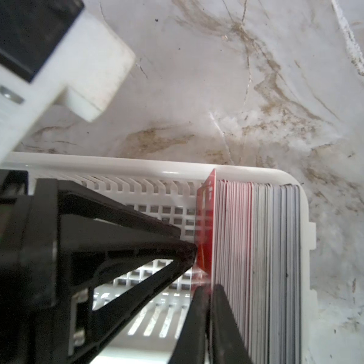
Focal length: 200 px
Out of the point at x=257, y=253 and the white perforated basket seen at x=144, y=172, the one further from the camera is the white perforated basket seen at x=144, y=172.
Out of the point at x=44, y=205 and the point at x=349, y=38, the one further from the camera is the point at x=349, y=38.
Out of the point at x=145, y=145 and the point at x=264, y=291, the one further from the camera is the point at x=145, y=145.
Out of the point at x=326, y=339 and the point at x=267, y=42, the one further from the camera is the point at x=267, y=42.
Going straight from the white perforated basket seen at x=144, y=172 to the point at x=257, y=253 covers three inches.
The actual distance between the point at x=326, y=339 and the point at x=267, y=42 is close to nine inches.
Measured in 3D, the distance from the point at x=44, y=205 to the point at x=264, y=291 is four inches.
